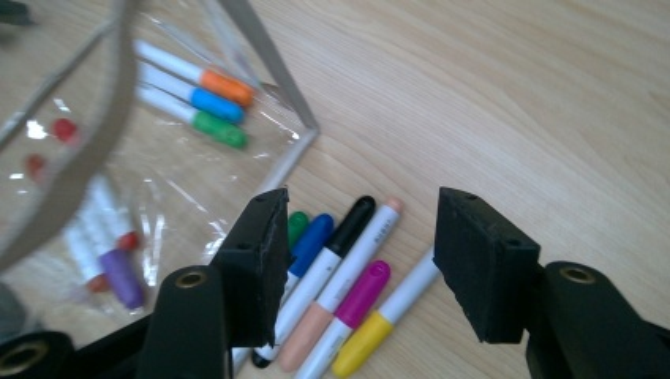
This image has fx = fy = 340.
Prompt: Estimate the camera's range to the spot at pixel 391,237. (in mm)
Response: That's 246 mm.

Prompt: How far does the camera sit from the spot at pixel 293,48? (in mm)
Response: I'd estimate 299 mm.

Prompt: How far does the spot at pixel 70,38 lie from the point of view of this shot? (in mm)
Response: About 333 mm.

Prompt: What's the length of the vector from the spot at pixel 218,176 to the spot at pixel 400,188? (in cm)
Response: About 14.3 cm.

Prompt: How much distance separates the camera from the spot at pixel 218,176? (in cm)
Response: About 27.4 cm.

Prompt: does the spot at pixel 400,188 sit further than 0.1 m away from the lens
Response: Yes

